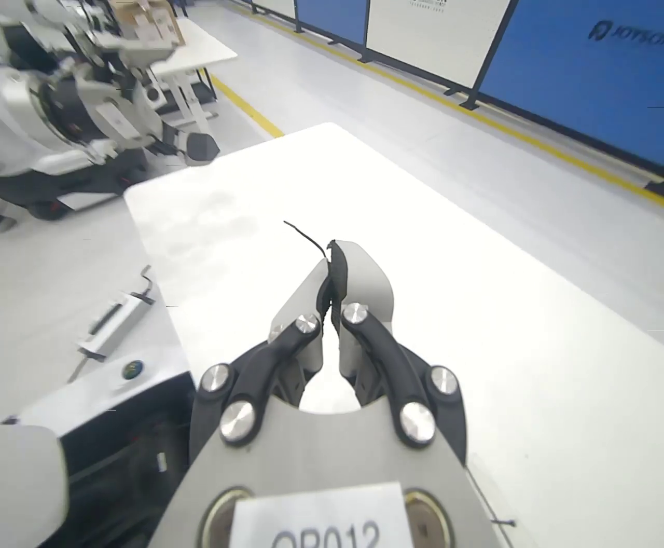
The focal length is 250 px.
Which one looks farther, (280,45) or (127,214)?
(280,45)

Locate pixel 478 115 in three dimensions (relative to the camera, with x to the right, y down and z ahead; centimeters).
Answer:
(107.6, -111.9, 178.5)

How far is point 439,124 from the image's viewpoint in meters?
1.751

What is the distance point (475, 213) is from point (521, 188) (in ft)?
1.218

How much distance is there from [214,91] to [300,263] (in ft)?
8.481

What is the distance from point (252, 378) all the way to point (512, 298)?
454mm

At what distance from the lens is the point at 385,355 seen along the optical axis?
0.245 feet

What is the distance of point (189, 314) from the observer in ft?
1.197

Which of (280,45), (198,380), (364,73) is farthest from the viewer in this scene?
(280,45)

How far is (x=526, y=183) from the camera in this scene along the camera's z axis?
1.422 m

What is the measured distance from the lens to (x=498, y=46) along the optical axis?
162.6cm

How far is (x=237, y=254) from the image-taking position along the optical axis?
1.420 ft

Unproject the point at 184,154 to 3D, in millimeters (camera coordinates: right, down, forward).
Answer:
(-209, -148, 317)

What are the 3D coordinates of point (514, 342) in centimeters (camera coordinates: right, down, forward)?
(26.8, 12.1, 35.3)

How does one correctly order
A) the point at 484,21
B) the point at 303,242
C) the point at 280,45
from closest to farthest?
the point at 303,242 → the point at 484,21 → the point at 280,45

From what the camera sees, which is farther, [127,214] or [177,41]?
[127,214]

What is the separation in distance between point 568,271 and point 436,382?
152.8cm

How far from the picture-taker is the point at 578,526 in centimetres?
24.1

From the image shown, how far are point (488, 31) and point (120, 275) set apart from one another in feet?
9.159

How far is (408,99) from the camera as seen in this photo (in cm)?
194.2

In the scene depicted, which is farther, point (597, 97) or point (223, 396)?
point (597, 97)

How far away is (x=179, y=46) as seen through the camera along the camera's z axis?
1224 mm

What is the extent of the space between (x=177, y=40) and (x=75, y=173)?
35.90 inches
